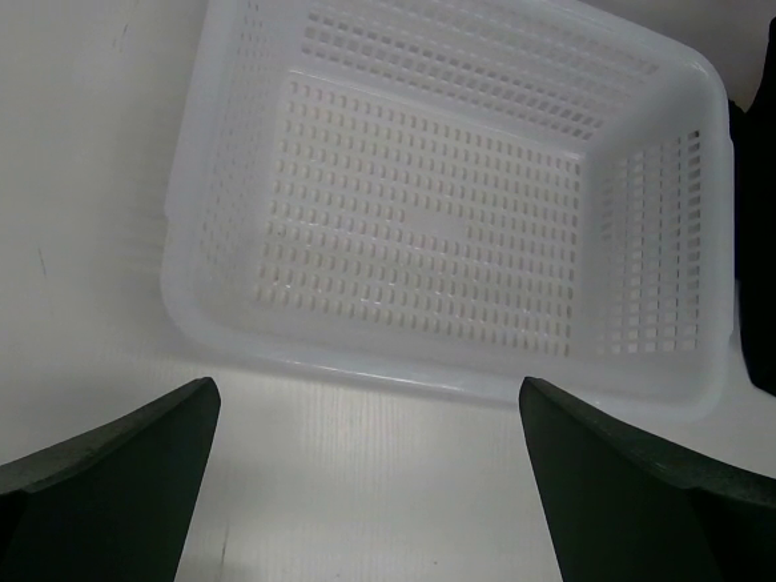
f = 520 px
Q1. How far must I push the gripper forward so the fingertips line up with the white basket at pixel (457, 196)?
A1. About 25.8 cm.

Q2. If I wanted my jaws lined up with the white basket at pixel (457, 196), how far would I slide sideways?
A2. 6.7 cm to the right.

